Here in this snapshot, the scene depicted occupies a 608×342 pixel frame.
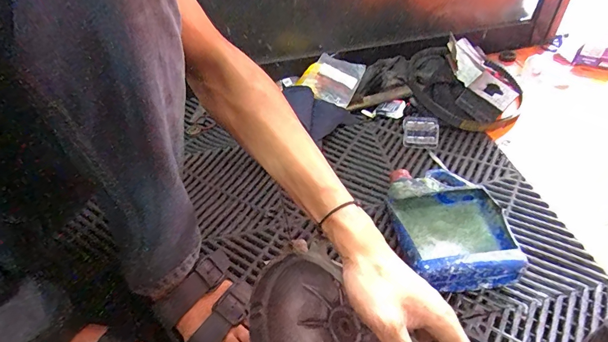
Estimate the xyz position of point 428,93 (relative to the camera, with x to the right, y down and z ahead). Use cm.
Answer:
(25.7, -15.9, 76.7)

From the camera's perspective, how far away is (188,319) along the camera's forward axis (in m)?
0.436

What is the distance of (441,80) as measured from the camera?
795 mm

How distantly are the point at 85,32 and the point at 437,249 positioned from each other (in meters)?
0.488

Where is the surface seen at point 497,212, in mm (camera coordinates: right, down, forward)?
(273, 58, 525)

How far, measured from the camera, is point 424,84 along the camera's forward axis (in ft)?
2.613

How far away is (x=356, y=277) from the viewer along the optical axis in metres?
0.306

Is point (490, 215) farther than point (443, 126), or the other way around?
point (443, 126)

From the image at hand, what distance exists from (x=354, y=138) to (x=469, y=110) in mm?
238

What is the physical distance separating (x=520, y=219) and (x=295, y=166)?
422 millimetres

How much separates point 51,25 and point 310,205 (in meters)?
0.238

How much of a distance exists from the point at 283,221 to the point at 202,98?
0.845 feet

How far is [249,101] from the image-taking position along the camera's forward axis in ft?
1.222

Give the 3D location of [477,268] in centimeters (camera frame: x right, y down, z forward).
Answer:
(21.4, 12.0, 45.6)

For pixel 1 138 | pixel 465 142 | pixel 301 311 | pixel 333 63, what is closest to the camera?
pixel 1 138

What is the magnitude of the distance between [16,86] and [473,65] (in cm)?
74.2

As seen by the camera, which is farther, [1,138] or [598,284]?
[598,284]

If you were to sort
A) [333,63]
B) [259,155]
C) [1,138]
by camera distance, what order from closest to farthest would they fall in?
[1,138], [259,155], [333,63]

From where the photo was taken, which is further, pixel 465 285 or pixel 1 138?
pixel 465 285

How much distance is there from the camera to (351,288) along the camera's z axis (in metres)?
0.304

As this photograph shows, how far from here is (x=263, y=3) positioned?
855 millimetres

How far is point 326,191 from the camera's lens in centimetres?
33.9

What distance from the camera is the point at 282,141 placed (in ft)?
1.168
